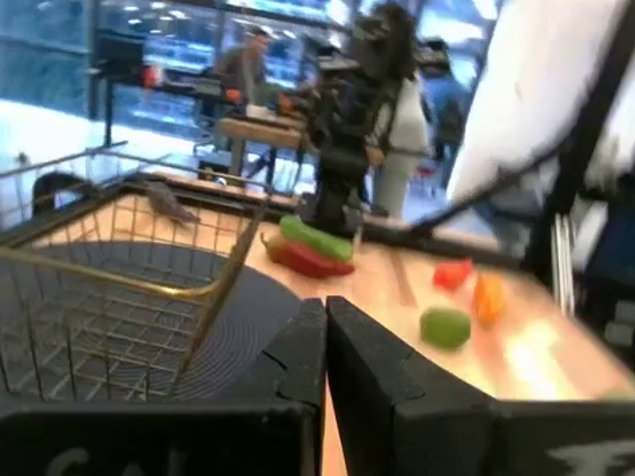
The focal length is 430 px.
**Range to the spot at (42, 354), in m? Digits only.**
0.331

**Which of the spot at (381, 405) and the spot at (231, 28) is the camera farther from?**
spot at (231, 28)

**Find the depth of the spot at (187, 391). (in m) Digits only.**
0.332

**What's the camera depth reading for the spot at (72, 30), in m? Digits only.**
3.958

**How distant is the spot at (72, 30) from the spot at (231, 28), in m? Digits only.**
1.540

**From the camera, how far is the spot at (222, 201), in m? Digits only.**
0.788

